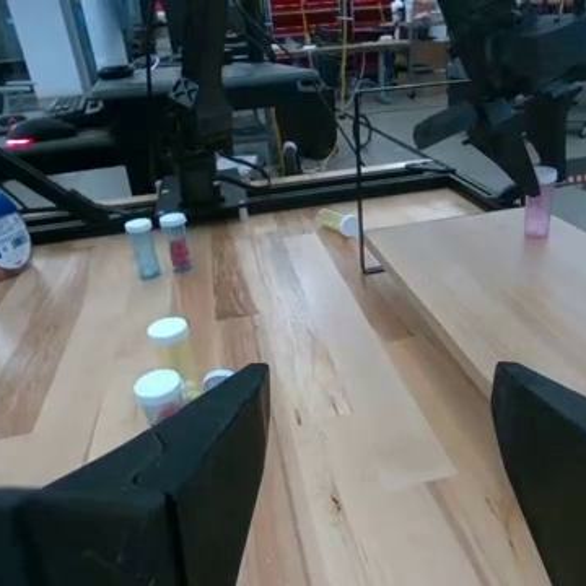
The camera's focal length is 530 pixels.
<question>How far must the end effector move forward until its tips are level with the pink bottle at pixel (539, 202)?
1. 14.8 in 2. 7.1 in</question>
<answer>1. 14.8 in</answer>
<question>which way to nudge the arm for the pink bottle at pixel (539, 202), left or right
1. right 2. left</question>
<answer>1. right</answer>
